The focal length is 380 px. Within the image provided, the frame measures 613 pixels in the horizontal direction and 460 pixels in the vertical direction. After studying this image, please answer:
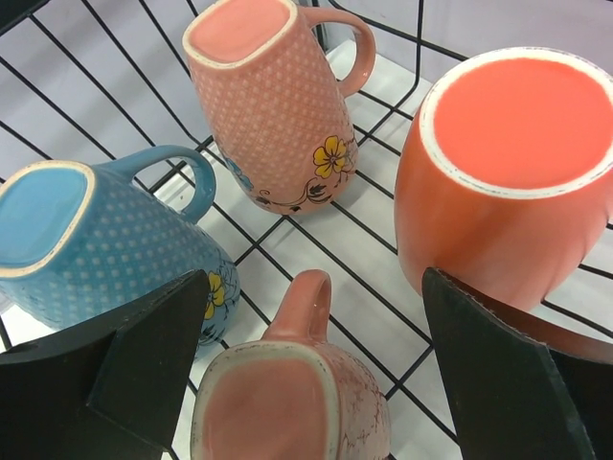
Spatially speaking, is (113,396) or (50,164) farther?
(50,164)

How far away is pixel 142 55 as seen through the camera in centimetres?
26.1

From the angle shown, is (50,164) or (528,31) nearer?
(50,164)

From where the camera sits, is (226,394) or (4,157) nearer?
(226,394)

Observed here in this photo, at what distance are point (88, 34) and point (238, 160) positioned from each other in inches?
5.17

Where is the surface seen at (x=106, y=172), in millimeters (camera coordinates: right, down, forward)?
(-82, -24, 149)

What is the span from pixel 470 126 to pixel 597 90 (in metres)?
0.034

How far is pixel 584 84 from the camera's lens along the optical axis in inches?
4.12

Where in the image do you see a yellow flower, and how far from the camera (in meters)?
[330, 157], 0.206 meters

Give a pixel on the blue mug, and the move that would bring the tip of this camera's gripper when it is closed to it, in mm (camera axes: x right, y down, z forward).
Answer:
(105, 240), offset (-78, -16, -10)

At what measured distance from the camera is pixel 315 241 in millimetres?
236

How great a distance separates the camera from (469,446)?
0.104m

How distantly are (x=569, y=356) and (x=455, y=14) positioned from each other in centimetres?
21.3

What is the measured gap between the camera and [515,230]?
10.4 centimetres

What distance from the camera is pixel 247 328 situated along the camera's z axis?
0.224 meters

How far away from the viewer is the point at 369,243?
23.0cm

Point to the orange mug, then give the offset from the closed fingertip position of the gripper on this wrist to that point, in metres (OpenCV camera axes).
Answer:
(498, 182), offset (0.050, -0.032, -0.049)

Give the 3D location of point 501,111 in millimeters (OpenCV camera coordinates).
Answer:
(56, -35, 109)

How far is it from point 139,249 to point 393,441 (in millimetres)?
150

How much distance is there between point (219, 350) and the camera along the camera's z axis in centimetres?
21.3
